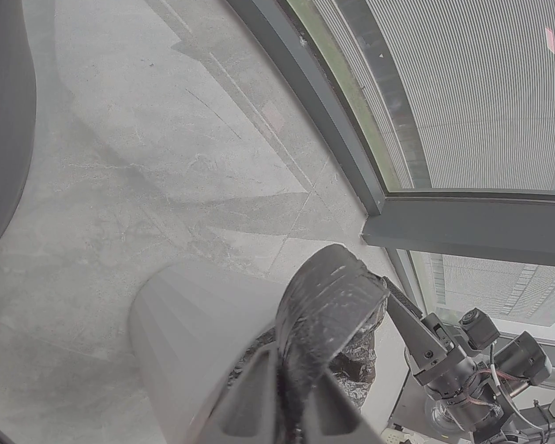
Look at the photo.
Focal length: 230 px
**How far would I have to move to get from pixel (427, 162) to pixel (288, 163) in a straight line? I need it in mm. A rough figure will do.**
409 millimeters

**How far would I have to move to get from pixel (261, 238) to pixel (274, 136) in a straight line? I need it in mm. A rough figure will do.**
198 millimeters

**How far would I have to move to get from pixel (415, 197) to pixel (260, 27) in a straight line? I need it in mm. A rough figure will do.**
604 millimeters

**Between pixel (415, 197) and pixel (173, 80), what's closest to the camera?**
pixel (173, 80)

**Of pixel (288, 163) and pixel (427, 162), which sits deeper in the scene?**
pixel (427, 162)

**Can you tell how far pixel (260, 27) is from the camera? I need it in mm. A rough figure will do.**
359 millimeters

**What's the camera depth reading for pixel (274, 136)? I need it in mm. A rough figure will do.**
430 millimeters

